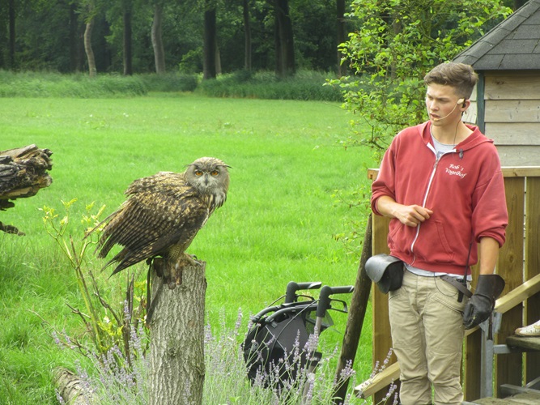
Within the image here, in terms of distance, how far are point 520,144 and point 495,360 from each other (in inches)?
106

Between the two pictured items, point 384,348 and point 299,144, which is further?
point 299,144

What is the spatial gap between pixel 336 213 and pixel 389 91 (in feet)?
11.7

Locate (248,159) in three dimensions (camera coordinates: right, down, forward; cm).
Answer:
(-49, -100, 1741)

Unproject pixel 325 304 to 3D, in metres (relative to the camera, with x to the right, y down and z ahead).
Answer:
(0.30, 0.56, 4.09)

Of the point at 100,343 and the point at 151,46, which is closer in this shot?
the point at 100,343

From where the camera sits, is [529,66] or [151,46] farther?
[151,46]

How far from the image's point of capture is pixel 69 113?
96.0ft

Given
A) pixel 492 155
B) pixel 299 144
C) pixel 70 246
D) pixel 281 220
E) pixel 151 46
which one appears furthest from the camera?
pixel 151 46

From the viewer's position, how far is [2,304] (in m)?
6.78

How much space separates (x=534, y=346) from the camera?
4059 mm

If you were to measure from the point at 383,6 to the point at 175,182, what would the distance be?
4.88m

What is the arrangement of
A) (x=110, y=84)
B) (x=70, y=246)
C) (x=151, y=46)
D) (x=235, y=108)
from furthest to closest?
(x=151, y=46)
(x=110, y=84)
(x=235, y=108)
(x=70, y=246)

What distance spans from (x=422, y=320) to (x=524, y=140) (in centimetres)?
354

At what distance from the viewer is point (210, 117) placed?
3033 centimetres

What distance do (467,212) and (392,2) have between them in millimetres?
4508

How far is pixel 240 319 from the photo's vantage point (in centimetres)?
400

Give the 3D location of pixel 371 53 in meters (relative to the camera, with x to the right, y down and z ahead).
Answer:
(1.09, -1.60, 8.07)

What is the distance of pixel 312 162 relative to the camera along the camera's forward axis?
672 inches

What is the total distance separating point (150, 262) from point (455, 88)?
172 centimetres

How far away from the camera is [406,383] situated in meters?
3.77

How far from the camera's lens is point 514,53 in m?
6.36

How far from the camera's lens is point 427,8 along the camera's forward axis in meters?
7.86
